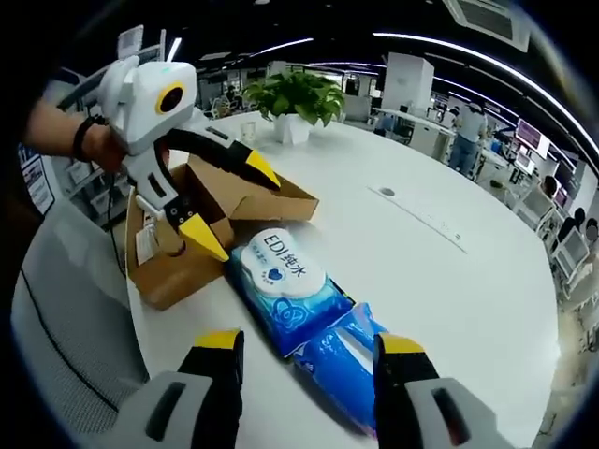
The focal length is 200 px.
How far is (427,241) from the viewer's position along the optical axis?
1.127ft

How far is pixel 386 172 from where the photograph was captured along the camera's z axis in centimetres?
56.2

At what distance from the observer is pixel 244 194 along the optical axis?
35.0 centimetres

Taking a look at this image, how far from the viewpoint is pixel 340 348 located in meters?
0.157

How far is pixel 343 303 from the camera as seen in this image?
208mm

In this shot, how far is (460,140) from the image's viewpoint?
168.0 cm

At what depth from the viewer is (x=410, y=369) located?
61mm

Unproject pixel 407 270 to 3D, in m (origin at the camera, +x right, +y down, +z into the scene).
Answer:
(0.163, 0.048, 0.292)

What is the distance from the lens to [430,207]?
0.439m

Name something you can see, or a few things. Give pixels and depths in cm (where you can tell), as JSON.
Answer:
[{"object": "open cardboard shoe box", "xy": [182, 267], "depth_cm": 21.3}, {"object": "white table", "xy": [439, 270], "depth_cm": 29.3}, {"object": "round cable port", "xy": [387, 192]}, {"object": "crinkly blue pack", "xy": [342, 360], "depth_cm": 14.9}, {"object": "potted plant", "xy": [298, 94], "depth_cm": 53.6}]

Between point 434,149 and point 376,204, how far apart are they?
9.509 feet

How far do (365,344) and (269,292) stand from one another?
0.343 ft

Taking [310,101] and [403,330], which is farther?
[310,101]

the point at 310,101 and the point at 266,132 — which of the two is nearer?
the point at 310,101

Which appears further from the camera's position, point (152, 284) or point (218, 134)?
point (152, 284)

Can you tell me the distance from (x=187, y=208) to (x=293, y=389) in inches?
8.08

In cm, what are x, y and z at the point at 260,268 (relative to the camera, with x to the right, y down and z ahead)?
(-5.0, 2.9, 20.5)

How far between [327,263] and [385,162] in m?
0.522
